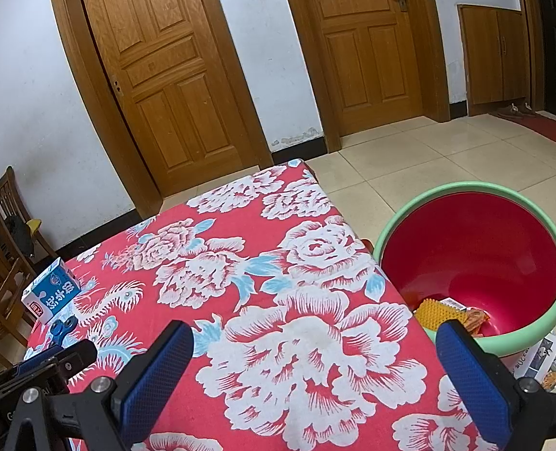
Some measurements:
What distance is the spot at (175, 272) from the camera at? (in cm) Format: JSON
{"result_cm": 37.0}
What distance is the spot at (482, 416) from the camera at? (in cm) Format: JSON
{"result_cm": 5.7}
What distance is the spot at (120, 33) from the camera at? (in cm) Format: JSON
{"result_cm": 145.8}
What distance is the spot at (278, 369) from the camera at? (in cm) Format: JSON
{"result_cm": 21.5}
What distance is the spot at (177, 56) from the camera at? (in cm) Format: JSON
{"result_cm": 161.2}
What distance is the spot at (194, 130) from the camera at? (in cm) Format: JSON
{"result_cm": 190.5}
